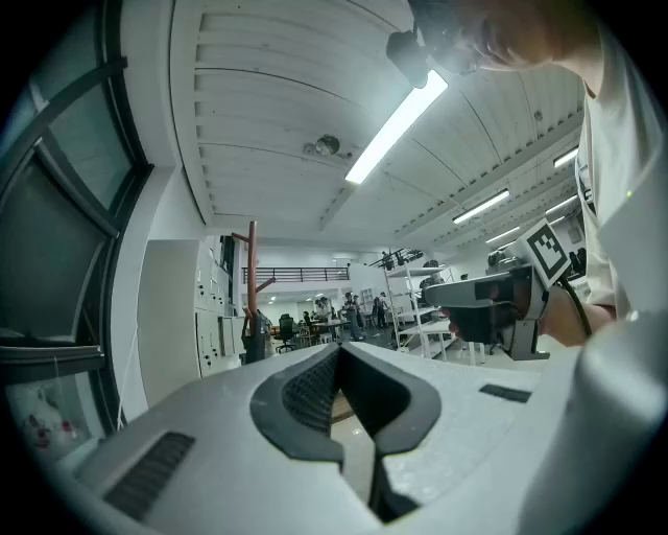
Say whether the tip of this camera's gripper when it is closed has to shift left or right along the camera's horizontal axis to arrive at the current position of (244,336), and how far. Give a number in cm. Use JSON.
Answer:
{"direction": "left", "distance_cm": 32.5}

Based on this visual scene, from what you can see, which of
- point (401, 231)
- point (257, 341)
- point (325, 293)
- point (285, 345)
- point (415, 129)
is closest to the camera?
point (257, 341)

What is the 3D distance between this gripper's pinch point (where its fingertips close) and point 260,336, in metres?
0.500

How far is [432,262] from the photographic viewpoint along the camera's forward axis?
366.3 cm

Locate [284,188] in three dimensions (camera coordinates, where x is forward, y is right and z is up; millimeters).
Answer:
(1946, -694, 1037)

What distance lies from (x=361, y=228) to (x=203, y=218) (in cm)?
291.4

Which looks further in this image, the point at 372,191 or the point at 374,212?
the point at 374,212

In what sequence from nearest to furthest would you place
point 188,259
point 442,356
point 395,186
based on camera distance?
point 188,259 → point 395,186 → point 442,356

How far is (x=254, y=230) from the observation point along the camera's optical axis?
0.631m

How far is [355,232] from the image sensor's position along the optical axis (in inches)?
131.45

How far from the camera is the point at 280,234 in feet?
8.393

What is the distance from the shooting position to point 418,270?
3.035 m

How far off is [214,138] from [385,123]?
155.9cm

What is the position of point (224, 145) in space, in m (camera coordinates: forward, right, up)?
(1.157, -1.112, 1.201)

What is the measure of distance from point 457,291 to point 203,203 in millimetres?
2502

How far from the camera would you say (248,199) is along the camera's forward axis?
1.983 metres

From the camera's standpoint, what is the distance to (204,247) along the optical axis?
3.152ft

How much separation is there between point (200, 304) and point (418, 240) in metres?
4.756

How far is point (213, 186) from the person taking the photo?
5.208 feet

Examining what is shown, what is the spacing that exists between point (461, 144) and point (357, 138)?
1.393 meters

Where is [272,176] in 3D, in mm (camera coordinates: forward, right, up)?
(1709, -773, 1098)

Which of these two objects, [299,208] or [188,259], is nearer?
[188,259]

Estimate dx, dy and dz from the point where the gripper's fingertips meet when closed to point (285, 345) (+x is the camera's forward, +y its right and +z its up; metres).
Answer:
(4.476, -1.617, -2.492)

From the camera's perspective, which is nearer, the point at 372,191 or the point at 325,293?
the point at 372,191

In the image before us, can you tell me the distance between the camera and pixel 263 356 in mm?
470

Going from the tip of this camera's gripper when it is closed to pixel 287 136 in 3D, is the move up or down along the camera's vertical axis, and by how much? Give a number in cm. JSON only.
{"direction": "up", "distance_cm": 131.9}

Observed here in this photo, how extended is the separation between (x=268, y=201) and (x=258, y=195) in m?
0.184
